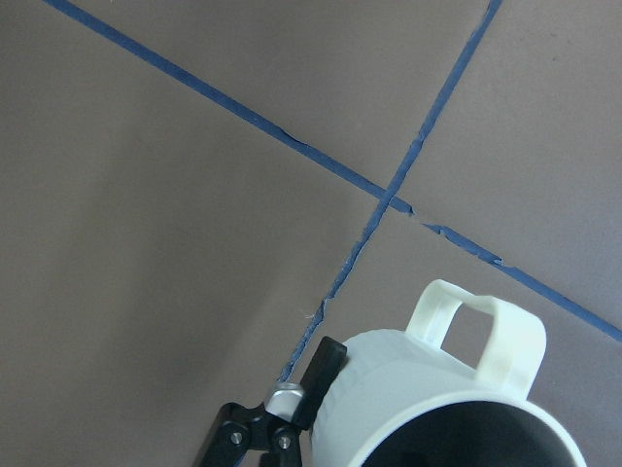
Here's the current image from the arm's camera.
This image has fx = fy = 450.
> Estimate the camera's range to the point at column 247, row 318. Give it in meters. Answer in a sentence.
The camera sees the point at column 247, row 318 at a depth of 0.40 m.
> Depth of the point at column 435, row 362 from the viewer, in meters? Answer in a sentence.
Along the camera's viewing axis, the point at column 435, row 362 is 0.19 m out.
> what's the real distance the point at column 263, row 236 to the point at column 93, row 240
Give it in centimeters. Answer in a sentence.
The segment joining the point at column 263, row 236 and the point at column 93, row 240 has a length of 14 cm.
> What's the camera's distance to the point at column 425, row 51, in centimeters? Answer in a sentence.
The camera is separated from the point at column 425, row 51 by 40 cm.
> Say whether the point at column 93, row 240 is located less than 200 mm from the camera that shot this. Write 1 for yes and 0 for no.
0
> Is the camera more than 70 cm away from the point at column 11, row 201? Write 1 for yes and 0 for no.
0
